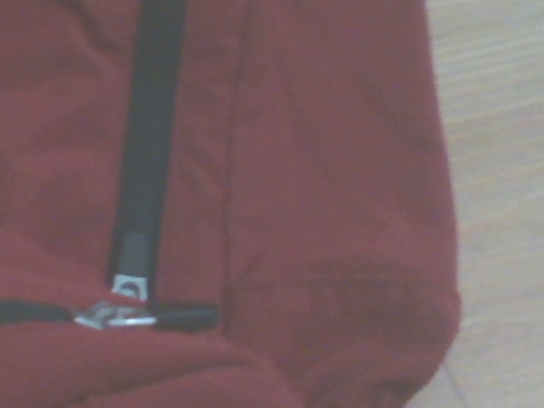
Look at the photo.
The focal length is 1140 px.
1. I want to know how far the spot at 4,242 is from the camera. No need to be exact.
24 cm
2. Give the depth of the spot at 503,127 relative to the camera. No need to be exact.
28 cm
3. What depth would a depth sensor at the camera report for the spot at 448,361? No need to be exact.
26 cm
4. What's the range from the camera to the spot at 356,144? No need to be exact.
26 cm
5. Tell me how far into the scene the spot at 475,263 sits, measured from the camera. No need to be exact.
27 cm
